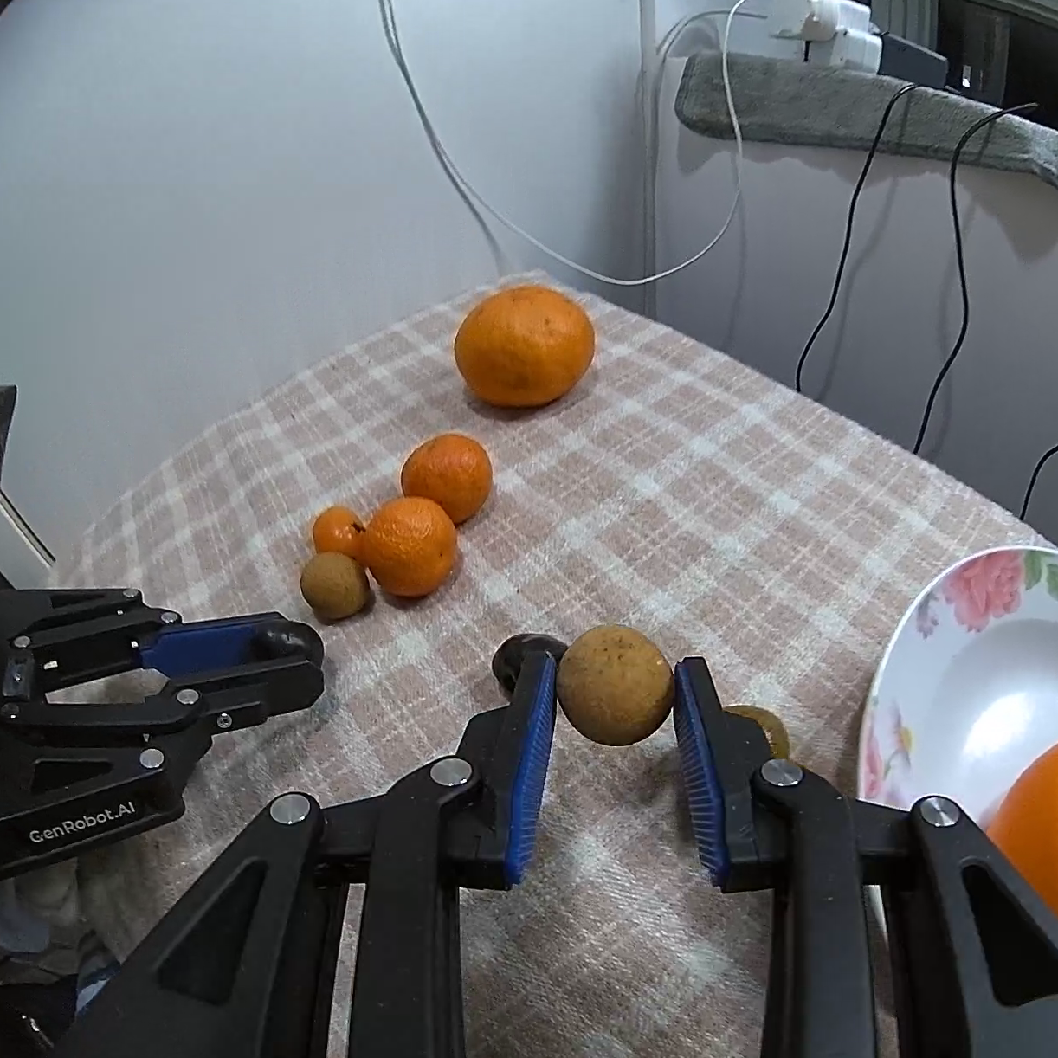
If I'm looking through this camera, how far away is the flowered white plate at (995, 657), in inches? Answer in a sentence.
From where the picture was taken, the flowered white plate at (995, 657) is about 6.0 in away.
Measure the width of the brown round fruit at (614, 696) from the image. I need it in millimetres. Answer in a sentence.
The breadth of the brown round fruit at (614, 696) is about 27 mm.
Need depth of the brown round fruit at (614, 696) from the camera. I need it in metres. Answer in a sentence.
The estimated depth of the brown round fruit at (614, 696) from the camera is 0.110 m.
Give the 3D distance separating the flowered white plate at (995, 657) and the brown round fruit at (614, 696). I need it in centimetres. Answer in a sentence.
Between the flowered white plate at (995, 657) and the brown round fruit at (614, 696), the distance is 14.6 cm.
